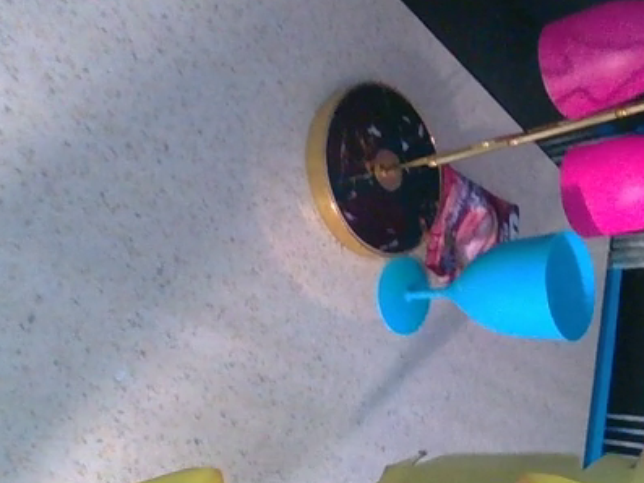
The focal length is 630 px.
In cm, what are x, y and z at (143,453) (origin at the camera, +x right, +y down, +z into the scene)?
(-11.4, 13.6, 40.4)

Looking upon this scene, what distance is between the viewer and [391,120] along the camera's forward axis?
56.7 centimetres

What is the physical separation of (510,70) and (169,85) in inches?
15.55

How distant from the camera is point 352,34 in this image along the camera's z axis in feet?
1.885

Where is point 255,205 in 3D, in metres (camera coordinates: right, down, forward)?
(-0.049, -0.027, 0.483)

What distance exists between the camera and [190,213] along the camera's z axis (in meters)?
0.445

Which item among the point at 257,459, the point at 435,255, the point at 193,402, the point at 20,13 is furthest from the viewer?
the point at 435,255

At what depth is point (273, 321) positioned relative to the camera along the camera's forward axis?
48.2cm

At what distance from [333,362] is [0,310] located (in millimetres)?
255

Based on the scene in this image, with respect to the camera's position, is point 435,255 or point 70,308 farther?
point 435,255

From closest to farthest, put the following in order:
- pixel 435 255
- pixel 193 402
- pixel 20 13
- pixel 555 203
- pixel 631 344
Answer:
pixel 20 13 → pixel 193 402 → pixel 435 255 → pixel 555 203 → pixel 631 344

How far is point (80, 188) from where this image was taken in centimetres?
39.6

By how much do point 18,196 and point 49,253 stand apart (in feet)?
0.118

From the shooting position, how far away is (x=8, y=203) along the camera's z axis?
0.368 metres

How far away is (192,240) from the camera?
444 millimetres

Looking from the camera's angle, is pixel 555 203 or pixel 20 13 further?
pixel 555 203

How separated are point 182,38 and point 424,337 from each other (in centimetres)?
33.9

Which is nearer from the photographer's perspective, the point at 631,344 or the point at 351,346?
the point at 351,346

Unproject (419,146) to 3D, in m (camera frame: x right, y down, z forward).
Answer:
(0.091, -0.088, 0.591)

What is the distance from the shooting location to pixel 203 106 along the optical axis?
46.1 centimetres

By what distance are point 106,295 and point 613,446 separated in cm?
74.1

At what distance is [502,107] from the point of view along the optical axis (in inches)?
28.88

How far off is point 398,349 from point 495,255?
14.2 cm
